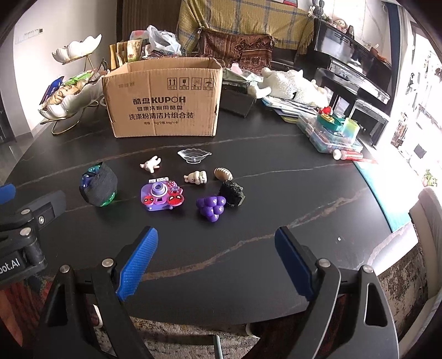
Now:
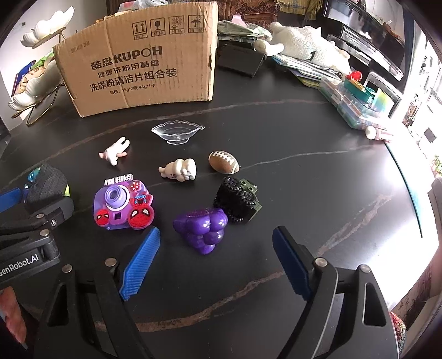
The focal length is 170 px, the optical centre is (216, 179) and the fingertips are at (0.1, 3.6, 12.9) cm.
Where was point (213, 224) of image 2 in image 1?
[218, 201]
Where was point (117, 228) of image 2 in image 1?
[155, 209]
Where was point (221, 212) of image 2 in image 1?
[222, 196]
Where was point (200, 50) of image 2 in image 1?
[209, 102]
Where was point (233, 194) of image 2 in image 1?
[228, 188]
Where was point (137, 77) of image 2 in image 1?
[166, 115]
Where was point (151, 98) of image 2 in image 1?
[173, 131]
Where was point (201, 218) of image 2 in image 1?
[212, 197]
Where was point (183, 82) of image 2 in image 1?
[196, 122]
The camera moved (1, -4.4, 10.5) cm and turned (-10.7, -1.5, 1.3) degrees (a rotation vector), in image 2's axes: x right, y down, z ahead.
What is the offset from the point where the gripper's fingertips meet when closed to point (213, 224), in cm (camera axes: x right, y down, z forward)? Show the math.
Same point in image 1: (218, 201)
Lens distortion: small
Corrected for the turn = (218, 201) rotated by (10.7, 1.5, -1.3) degrees = (223, 169)
Disparity in y = 169 − 224 = -55 px
Pixels from centre = 169 − 179 = -10 px
Depth = (focal length × move down − pixels from centre × move ahead) ÷ disparity = (170 × (-4.4) − (-10) × 10.5) ÷ (-55) = (-748 − (-105)) ÷ (-55) = -643 ÷ (-55) = 11.7 cm
Right of the camera = (x − centre x) × depth ÷ focal length = (213 − 216) × 11.7 ÷ 170 = -0.2 cm
Down from the camera = (y − centre y) × depth ÷ focal length = (224 − 179) × 11.7 ÷ 170 = 3.1 cm
From the fingertips = (right, down, depth) − fingertips = (-0.2, 3.1, 11.7) − (0.1, 3.6, 12.9) = (-0.3, -0.5, -1.2) cm
Would the fingertips close on that exact spot? yes
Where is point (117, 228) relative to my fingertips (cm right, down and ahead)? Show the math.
Same point in image 1: (155, 209)
Lens distortion: too large to triangulate
Depth by eye ≈ 12.6 cm
Right of the camera ≈ -8.7 cm
Down from the camera ≈ 4.2 cm
From the fingertips = (right, down, depth) − fingertips = (-8.7, 4.2, 12.6) − (0.1, 3.6, 12.9) = (-8.8, 0.6, -0.3) cm
Would the fingertips close on that exact spot? no
